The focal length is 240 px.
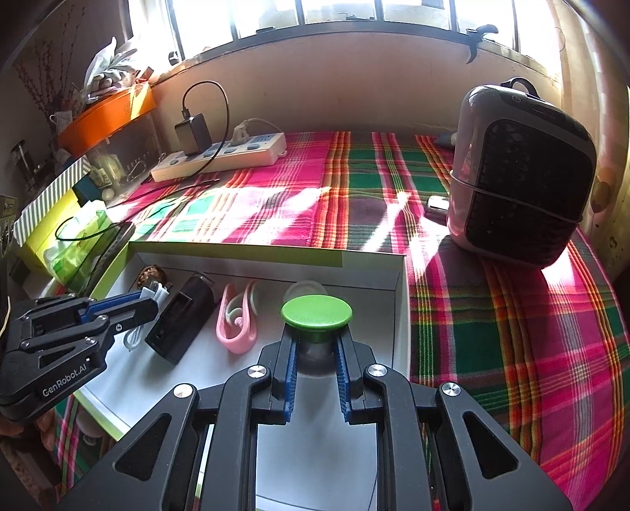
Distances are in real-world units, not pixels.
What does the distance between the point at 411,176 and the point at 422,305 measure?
17.9 cm

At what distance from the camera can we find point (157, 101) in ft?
1.297

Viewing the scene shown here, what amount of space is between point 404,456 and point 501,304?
15.0 cm

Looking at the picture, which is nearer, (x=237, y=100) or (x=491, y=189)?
(x=491, y=189)

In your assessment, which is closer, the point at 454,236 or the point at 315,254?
the point at 315,254

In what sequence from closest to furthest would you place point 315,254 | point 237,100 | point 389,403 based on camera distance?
point 389,403 < point 315,254 < point 237,100

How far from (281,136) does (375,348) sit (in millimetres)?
326

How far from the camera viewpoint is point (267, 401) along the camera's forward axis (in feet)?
0.219

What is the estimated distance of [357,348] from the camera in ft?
0.300

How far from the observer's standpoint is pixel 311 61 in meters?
0.325

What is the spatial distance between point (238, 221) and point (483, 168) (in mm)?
218

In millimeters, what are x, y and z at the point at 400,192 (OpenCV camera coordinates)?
(93, -76, 238)

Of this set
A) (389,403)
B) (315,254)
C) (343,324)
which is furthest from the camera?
(315,254)

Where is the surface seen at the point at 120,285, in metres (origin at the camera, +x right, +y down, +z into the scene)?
(-0.184, 0.020, 0.177)

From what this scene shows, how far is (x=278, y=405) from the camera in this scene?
6.6 centimetres

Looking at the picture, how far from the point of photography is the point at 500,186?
115 mm

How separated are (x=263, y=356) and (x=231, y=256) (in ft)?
0.311

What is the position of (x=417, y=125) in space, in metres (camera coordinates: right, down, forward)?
(0.195, -0.260, 0.371)

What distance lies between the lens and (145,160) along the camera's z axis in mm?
435

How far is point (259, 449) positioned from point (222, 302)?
9.3 centimetres

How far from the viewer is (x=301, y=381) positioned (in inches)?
4.93

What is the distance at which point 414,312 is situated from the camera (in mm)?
147

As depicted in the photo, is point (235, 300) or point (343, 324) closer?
point (343, 324)
